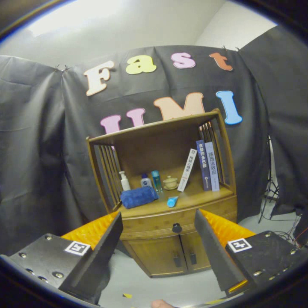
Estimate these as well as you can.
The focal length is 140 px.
How far into the scene is the countertop at pixel (x=188, y=199), counting from the camera? Answer in a sentence.
The countertop at pixel (x=188, y=199) sits about 585 mm away.
The dark round knob at pixel (x=176, y=228) and the small cup at pixel (x=170, y=182): which of them is farther from the lens? Answer in a sentence.
It would be the small cup.
Compute the depth of the rolled blue towel at pixel (x=138, y=196) in camera coordinates. Tell me briefly.
Somewhere near 623 mm.
Estimate depth: the tripod at pixel (x=269, y=188). Tell me briefly.
Close to 983 mm.
Tell me the distance from the camera to the wooden cabinet at pixel (x=162, y=201). Tell me briefly.
626 mm or so.
If I'm looking through this camera, how far away is the spot at pixel (x=180, y=129)? Answer in a sentence.
That's 791 mm.
Kindly provide the distance between the countertop at pixel (x=188, y=199) and the tripod at pixel (x=269, y=188). Answer in a sentence.
It's about 1064 mm.
Distance from camera to the spot at pixel (x=85, y=216): does it exceed 1800 mm?
Nope.
